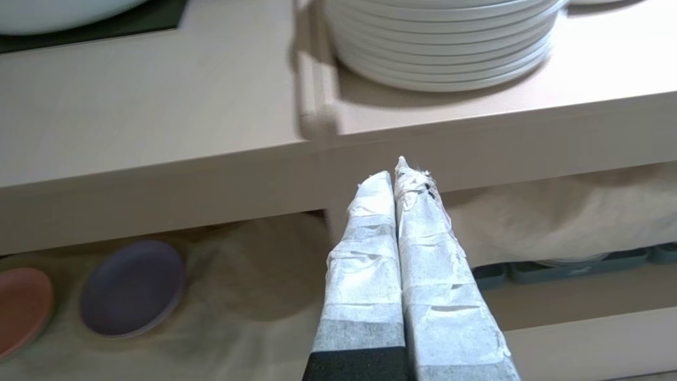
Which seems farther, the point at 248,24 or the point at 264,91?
the point at 248,24

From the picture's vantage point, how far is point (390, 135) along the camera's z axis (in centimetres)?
36.8

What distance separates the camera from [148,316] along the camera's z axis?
735 mm

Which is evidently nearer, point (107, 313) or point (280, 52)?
point (280, 52)

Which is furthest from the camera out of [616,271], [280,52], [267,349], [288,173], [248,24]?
[616,271]

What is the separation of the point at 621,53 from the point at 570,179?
25.0 cm

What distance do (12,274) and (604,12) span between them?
104.3 centimetres

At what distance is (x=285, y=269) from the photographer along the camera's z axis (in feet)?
2.481

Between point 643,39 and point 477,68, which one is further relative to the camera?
point 643,39

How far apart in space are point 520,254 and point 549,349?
249 millimetres

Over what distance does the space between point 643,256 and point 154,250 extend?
0.912 metres

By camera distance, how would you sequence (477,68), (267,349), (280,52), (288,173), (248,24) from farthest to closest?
1. (267,349)
2. (248,24)
3. (280,52)
4. (288,173)
5. (477,68)

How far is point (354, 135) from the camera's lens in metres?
0.367

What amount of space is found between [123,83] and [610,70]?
494mm

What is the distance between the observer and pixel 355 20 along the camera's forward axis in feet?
1.218

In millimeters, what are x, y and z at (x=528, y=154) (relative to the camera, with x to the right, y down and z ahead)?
(180, -34, 392)

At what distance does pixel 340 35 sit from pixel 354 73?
38mm

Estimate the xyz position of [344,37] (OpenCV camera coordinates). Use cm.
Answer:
(0.6, -14.2, 39.8)

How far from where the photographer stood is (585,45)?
41.5 cm

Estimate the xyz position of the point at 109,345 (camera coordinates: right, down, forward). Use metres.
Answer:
(-0.385, 0.261, 0.715)

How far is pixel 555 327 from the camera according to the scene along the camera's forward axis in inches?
28.55

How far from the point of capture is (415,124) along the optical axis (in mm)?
362

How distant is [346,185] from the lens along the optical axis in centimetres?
41.2
